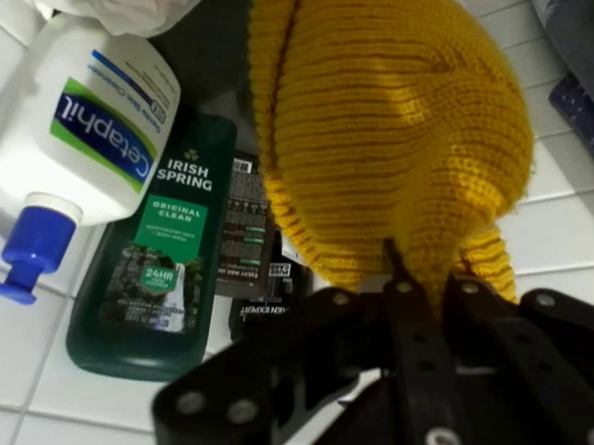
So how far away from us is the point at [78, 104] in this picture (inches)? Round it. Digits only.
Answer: 11
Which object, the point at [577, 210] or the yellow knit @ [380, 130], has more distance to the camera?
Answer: point at [577, 210]
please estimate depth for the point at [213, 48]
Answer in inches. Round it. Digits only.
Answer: 13
